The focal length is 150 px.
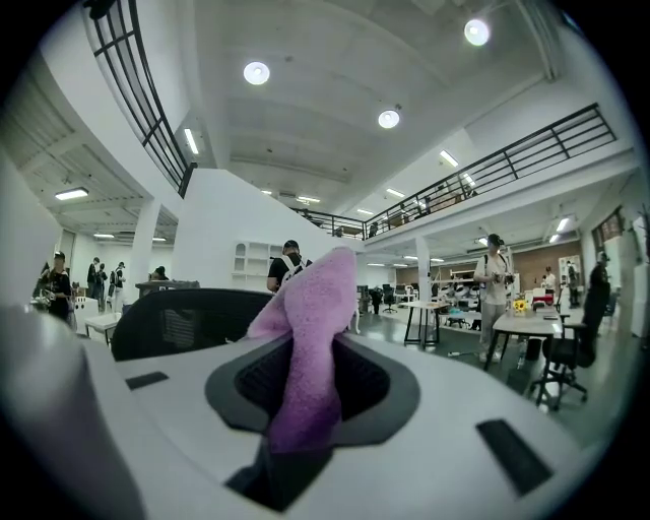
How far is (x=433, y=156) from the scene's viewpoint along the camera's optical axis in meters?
3.614

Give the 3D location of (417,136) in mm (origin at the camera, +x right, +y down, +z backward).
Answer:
(2617, -3260, -2962)

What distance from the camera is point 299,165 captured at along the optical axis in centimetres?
509.1

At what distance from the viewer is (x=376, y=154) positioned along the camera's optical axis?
4320 mm

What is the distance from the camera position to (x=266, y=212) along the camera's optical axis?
284.8 centimetres

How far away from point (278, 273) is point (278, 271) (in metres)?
0.021

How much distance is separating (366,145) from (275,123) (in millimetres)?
2834

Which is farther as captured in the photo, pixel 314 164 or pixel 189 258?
pixel 314 164

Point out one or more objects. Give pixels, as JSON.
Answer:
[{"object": "cloth", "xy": [310, 326]}]

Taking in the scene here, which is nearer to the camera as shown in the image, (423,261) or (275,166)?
(423,261)

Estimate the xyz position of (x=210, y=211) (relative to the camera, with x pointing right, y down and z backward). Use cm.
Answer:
(-204.4, -91.8, -248.6)

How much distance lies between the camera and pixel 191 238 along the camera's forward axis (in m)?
2.325

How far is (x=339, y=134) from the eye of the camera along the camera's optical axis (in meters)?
3.827

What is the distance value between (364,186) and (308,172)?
2.165 m

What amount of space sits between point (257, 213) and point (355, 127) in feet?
12.302

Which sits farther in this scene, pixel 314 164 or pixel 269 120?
pixel 314 164

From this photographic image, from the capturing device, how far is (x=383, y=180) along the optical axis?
4447 millimetres

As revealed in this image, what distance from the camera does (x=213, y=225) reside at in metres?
2.483
